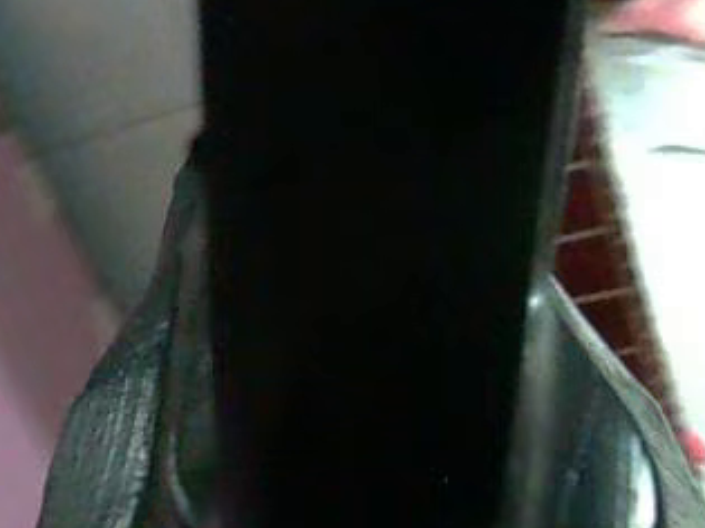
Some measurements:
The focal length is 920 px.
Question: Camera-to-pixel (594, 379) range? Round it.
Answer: 3 inches.

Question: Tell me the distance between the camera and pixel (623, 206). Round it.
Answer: 24 inches.

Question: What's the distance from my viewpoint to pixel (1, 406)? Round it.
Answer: 18 inches.

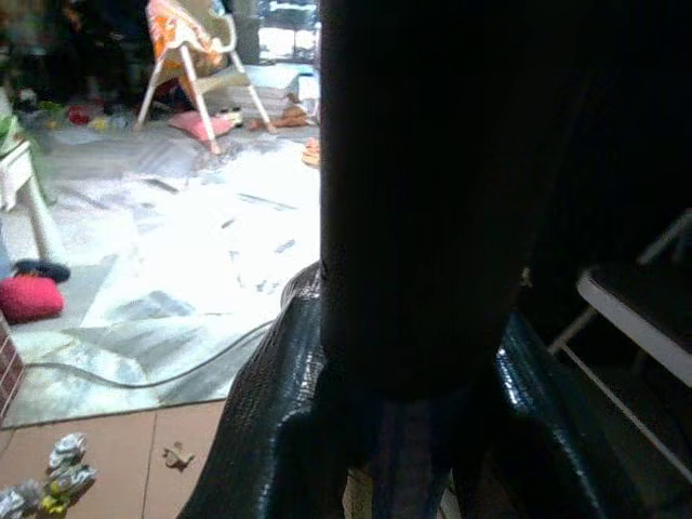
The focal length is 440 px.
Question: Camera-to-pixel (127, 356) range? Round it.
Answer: 43 inches.

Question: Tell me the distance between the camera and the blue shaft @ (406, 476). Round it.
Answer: 3 inches.

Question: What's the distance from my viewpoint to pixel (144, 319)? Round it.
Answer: 47 inches.

